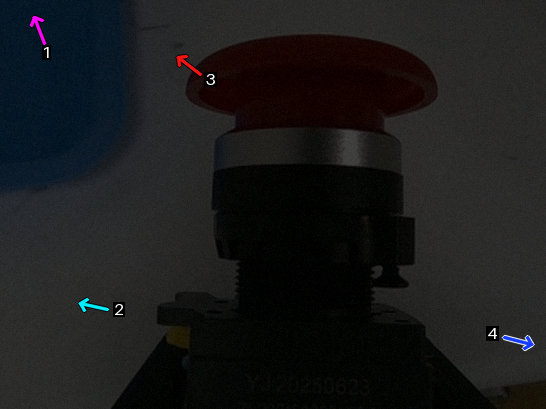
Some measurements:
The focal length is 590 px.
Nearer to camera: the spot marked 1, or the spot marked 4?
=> The spot marked 4 is closer to the camera.
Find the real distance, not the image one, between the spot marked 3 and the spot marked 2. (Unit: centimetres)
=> That's roughly 14.0 cm.
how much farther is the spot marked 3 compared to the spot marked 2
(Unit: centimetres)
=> The spot marked 3 is farther by 5.9 cm.
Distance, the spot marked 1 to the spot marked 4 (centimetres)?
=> Just about 29.8 cm.
